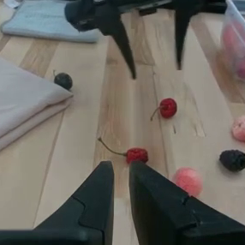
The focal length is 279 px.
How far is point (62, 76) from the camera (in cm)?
37.9
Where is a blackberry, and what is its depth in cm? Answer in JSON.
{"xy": [233, 160], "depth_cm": 28.2}
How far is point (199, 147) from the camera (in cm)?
31.3
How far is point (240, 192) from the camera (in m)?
0.27
